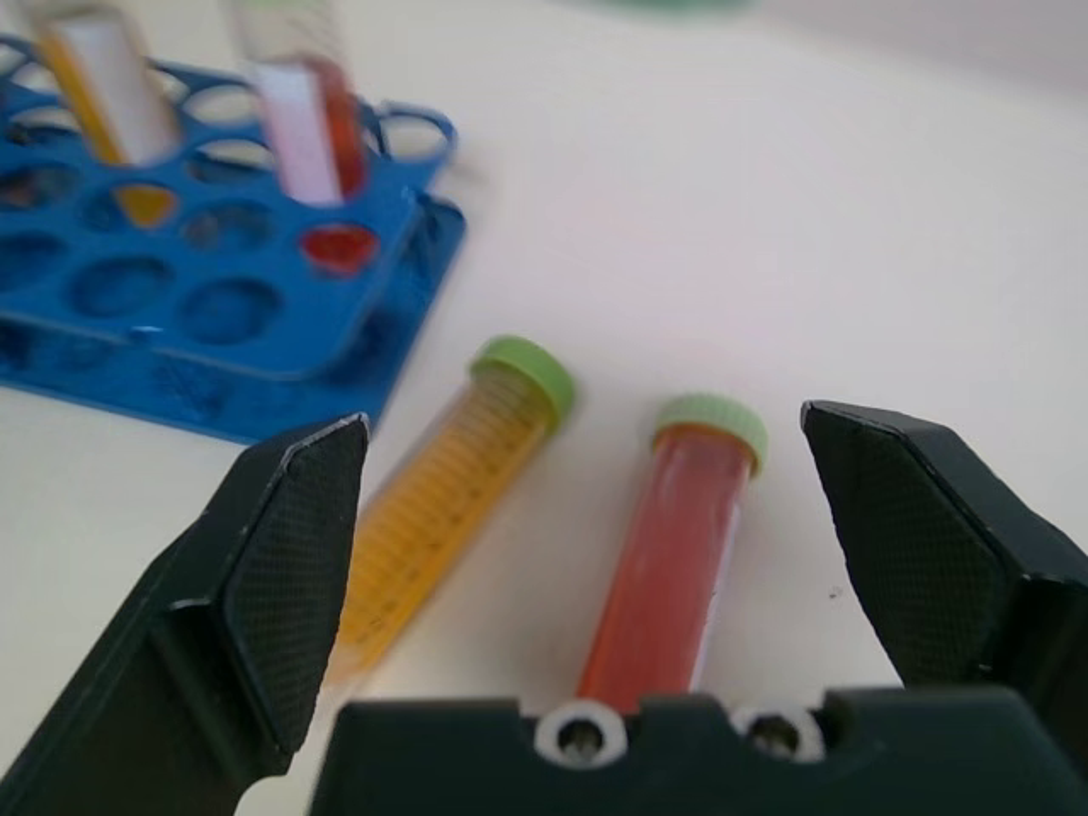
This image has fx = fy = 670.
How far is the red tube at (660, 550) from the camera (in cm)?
17.1
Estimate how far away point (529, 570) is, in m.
0.191
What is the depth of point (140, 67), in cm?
20.9
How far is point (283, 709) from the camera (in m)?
0.070
